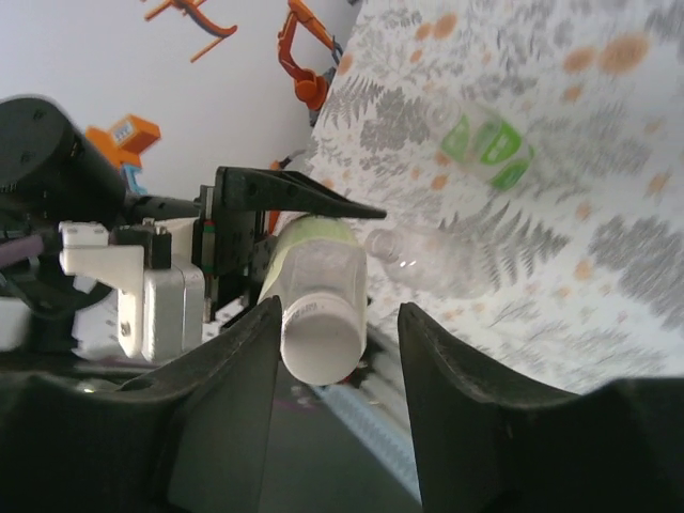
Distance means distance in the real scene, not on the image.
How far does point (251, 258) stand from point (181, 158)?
0.528 meters

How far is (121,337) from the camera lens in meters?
0.196

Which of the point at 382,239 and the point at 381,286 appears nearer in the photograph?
the point at 382,239

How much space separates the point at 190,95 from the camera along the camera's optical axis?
702 millimetres

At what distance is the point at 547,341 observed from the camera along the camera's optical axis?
1.328 ft

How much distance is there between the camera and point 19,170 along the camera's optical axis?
0.198m

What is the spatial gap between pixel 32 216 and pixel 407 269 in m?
0.289

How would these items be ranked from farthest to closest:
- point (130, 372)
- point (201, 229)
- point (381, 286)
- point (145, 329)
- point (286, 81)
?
point (286, 81) → point (381, 286) → point (130, 372) → point (201, 229) → point (145, 329)

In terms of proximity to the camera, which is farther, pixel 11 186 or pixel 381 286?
pixel 381 286

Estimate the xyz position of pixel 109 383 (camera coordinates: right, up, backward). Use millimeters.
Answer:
(-265, -145, -471)

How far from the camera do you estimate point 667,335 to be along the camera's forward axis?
0.339 metres

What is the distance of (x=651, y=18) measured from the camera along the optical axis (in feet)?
1.313

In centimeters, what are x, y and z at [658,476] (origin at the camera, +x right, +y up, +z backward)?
(2.4, -1.7, -3.1)

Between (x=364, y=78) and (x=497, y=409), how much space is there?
28.72 inches

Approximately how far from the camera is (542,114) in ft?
1.511

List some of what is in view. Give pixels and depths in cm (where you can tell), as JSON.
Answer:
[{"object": "white cap", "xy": [321, 340], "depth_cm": 15.1}, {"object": "clear bottle", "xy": [429, 261]}, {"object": "green-labelled bottle", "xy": [486, 144], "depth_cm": 39.0}]

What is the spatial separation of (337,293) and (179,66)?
25.98 inches

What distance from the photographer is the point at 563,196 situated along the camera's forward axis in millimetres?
424
